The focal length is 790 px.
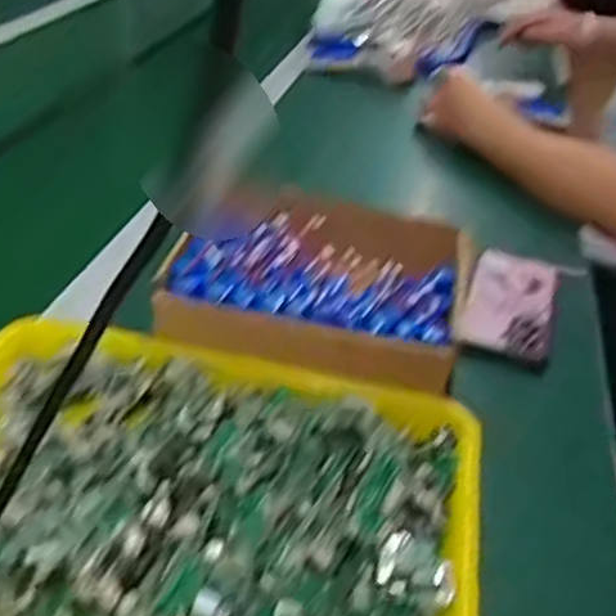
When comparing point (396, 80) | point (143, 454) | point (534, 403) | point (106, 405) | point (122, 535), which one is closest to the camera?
point (122, 535)

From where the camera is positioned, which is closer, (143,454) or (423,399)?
(143,454)

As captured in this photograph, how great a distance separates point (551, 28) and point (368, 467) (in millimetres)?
936

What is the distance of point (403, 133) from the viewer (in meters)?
1.137

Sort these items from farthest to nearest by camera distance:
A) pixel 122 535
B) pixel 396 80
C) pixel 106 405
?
pixel 396 80 → pixel 106 405 → pixel 122 535

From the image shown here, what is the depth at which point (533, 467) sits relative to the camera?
2.433 feet

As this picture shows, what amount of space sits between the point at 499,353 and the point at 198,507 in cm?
28.4

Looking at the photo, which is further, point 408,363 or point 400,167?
point 400,167

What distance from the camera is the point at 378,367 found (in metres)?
0.533

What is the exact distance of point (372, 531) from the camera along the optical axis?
427 millimetres

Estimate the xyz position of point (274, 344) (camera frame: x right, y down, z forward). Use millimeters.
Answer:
(-23, 24, 539)

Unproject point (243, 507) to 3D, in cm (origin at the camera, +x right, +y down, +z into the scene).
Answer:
(-3.4, 10.5, 42.1)

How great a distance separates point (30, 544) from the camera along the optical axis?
407 millimetres

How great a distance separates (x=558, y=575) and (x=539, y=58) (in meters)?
0.788

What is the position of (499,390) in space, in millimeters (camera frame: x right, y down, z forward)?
(173, 74, 711)

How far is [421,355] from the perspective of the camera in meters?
0.521

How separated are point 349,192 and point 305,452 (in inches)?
33.97

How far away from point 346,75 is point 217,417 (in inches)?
28.49

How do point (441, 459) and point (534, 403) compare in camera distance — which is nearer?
point (441, 459)

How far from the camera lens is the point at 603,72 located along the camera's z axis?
1.111 m

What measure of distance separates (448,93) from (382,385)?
0.532 m

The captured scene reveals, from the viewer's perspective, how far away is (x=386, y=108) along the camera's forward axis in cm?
112.0

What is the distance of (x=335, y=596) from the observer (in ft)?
1.301
